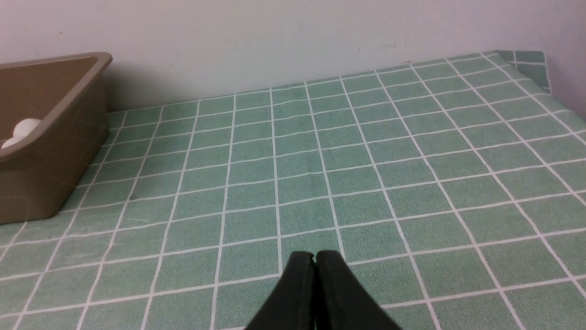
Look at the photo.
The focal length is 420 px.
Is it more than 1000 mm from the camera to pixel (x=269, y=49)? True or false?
False.
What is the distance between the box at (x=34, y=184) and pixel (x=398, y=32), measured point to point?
434 mm.
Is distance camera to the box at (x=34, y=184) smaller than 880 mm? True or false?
True.
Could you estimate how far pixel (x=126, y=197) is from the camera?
409 mm.
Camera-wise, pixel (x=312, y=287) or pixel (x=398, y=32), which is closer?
Pixel (x=312, y=287).
